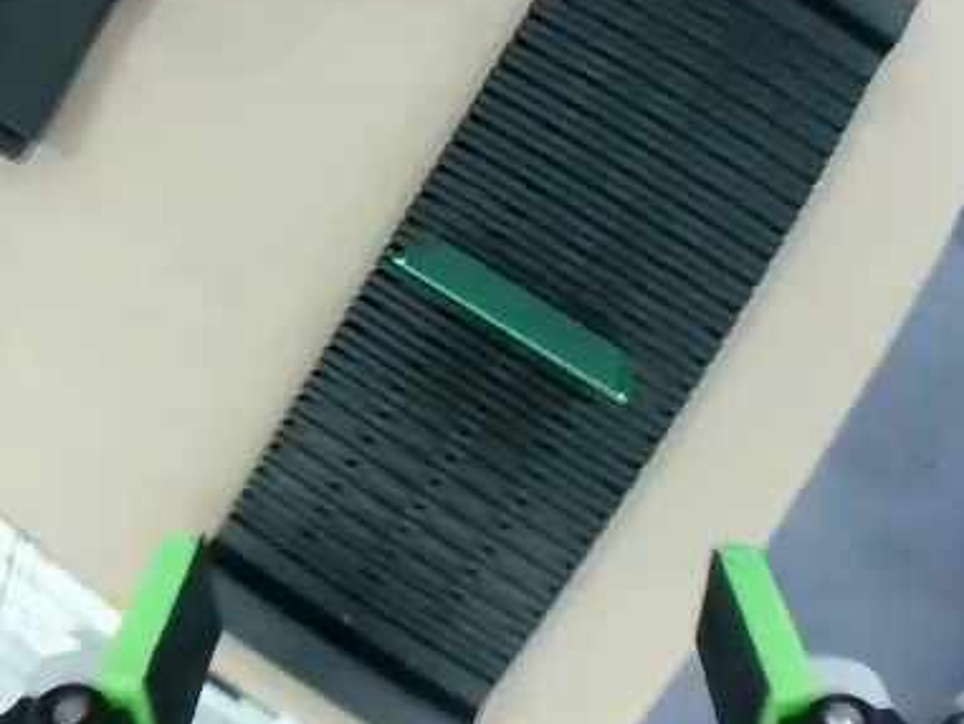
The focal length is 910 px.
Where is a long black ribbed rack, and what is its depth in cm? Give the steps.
Position in the image: (616, 191)
Edges: (404, 217), (692, 387)
Apparent span = sqrt((692 - 404)^2 + (387 - 217)^2) = 334 px
True span ≈ 17.5 cm
Depth = focal length * true span / apparent span = 910 * 17.5 / 334 = 47.7 cm
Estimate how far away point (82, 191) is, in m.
0.518
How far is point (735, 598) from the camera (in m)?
0.121
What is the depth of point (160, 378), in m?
0.513
